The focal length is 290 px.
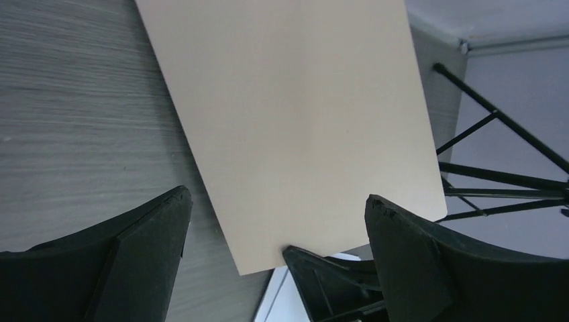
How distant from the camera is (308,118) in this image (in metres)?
0.29

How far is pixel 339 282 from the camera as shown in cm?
29.3

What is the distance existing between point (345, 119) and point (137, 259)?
0.24m

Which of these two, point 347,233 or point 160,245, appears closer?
point 160,245

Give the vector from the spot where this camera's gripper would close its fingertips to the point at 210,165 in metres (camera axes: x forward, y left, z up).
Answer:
(0.134, 0.069, 0.015)

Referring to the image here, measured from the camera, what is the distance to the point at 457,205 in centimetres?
74.5

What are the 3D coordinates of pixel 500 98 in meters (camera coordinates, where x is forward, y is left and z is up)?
(0.678, -0.511, 0.148)

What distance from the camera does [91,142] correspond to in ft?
0.86

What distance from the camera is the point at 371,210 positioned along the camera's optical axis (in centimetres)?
13.8

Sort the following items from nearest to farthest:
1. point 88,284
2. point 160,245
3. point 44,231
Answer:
point 88,284, point 160,245, point 44,231

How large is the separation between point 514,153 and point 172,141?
0.73m

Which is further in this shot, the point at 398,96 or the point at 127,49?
the point at 398,96

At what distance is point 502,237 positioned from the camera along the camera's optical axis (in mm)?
673

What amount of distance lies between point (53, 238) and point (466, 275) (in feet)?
1.04

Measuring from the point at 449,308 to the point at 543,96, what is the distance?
2.523ft

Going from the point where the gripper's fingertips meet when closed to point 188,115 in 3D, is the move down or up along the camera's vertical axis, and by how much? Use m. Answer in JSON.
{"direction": "up", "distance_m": 0.062}

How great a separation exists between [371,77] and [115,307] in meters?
0.28

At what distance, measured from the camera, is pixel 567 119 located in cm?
58.8

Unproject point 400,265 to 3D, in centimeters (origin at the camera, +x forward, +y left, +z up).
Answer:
(10.4, -4.2, -3.8)

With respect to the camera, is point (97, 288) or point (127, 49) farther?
point (127, 49)

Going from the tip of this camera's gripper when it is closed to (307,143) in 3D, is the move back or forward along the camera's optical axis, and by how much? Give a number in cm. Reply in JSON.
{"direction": "forward", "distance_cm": 14.2}

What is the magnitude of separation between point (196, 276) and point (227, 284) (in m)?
0.05

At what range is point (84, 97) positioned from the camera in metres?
0.25

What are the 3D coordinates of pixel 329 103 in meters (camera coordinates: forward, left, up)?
(0.288, -0.045, 0.058)

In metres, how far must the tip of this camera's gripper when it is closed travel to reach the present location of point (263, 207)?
0.15

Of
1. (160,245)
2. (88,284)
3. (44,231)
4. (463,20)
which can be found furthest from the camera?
(463,20)

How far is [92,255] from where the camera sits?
7.1cm
